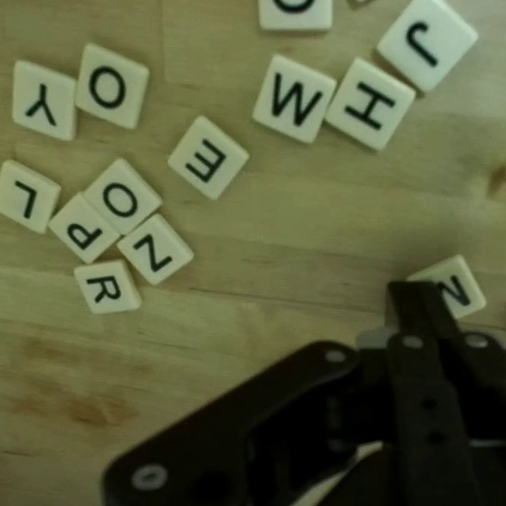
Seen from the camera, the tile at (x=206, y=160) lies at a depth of 0.16 m.
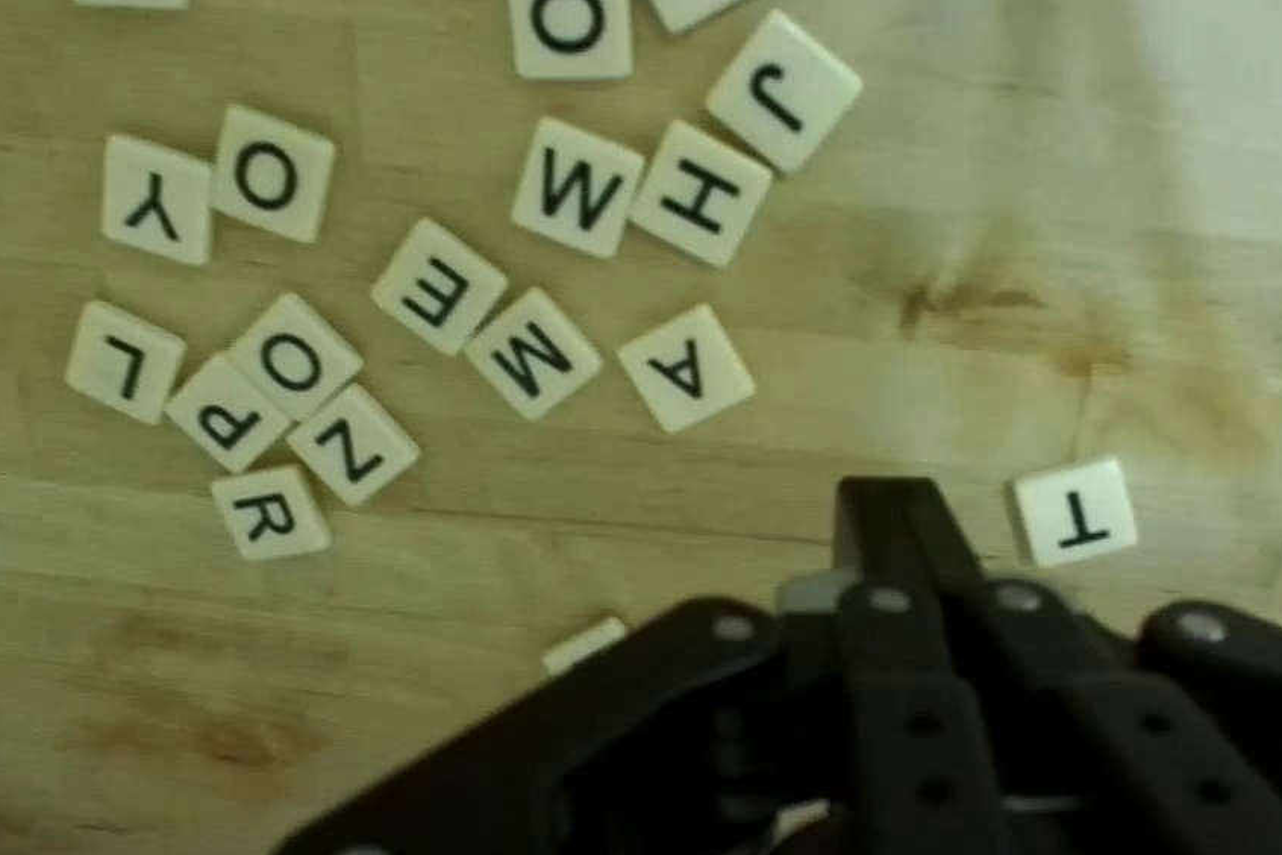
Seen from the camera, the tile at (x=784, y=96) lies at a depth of 0.18 m.
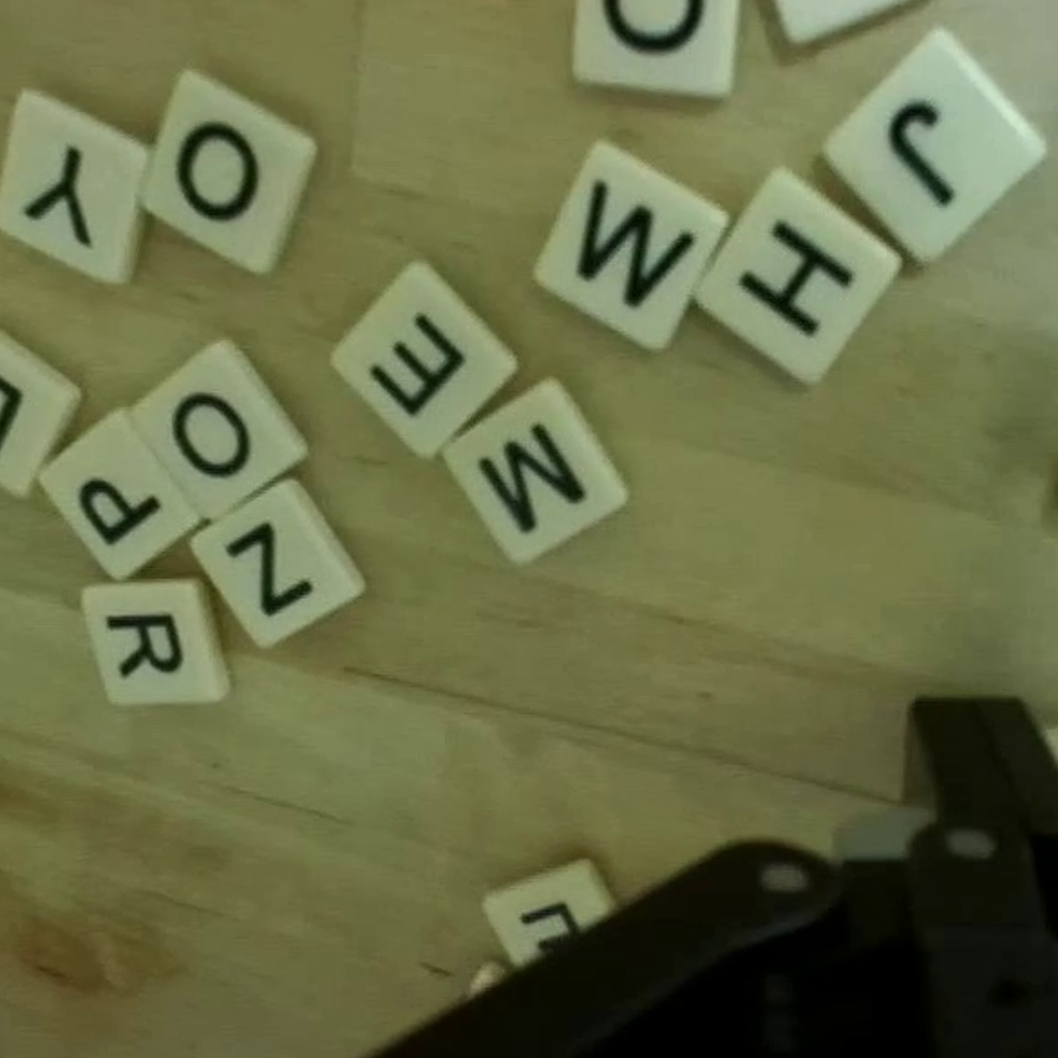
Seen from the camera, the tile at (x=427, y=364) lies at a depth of 0.17 m.
